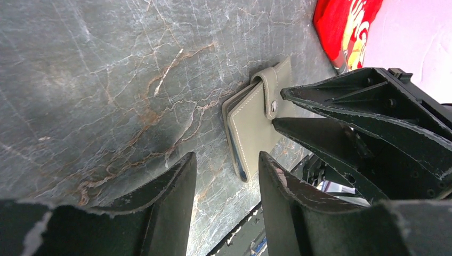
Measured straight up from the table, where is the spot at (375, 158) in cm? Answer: 10.1 centimetres.
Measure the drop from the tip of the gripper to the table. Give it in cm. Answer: 2.6 centimetres.
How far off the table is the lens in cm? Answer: 11.1 centimetres.
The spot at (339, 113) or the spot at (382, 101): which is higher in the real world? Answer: The spot at (382, 101).
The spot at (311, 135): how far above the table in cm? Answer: 5.0 centimetres.
